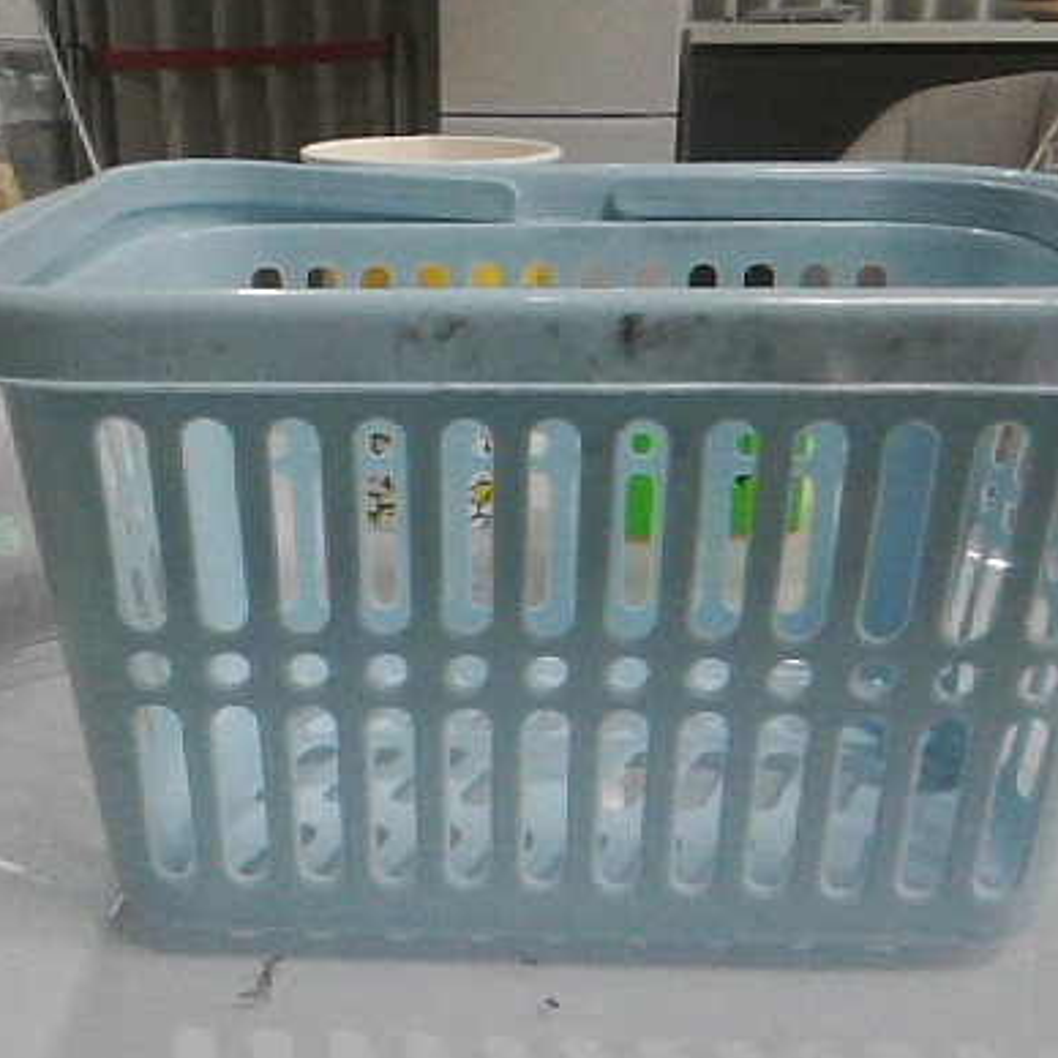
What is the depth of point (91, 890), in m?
0.392
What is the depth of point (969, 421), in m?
0.285
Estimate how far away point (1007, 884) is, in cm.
34.3
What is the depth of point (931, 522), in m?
0.296
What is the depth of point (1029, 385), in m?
0.261
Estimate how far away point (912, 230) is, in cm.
45.7
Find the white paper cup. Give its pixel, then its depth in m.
(364, 148), 0.668 m
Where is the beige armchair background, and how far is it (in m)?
(1021, 121), 1.630 m
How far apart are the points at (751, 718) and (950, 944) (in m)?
0.102
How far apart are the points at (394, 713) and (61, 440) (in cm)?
9.9
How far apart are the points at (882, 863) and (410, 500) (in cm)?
15.3
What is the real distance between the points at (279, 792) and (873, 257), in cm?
28.0
